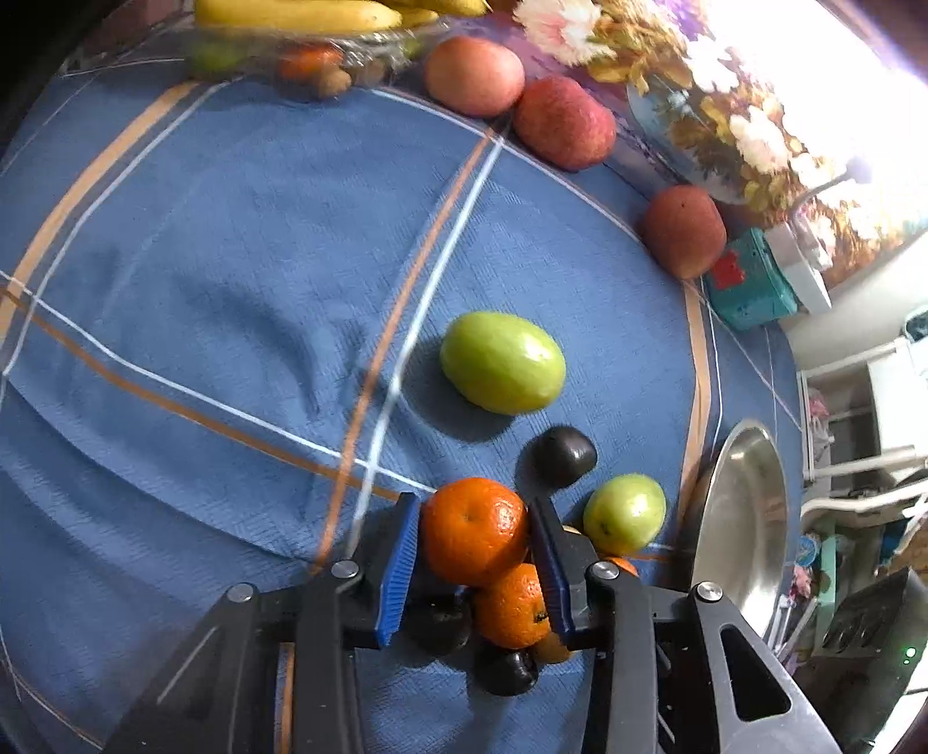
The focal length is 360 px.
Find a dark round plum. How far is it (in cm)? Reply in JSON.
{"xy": [565, 454], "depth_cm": 14.6}
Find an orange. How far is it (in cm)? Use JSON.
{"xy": [475, 522], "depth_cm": 10.9}
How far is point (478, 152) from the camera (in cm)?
18.1
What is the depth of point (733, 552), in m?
0.235
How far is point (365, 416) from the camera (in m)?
0.130
